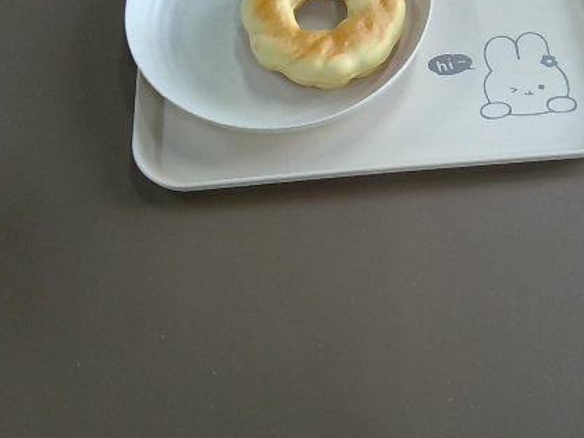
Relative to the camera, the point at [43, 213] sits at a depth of 0.411 m.
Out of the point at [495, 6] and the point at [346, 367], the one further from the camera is the point at [495, 6].
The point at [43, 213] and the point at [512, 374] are 0.294 m apart.
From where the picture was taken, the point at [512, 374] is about 0.335 m away.
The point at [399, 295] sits 0.360 m from the camera.
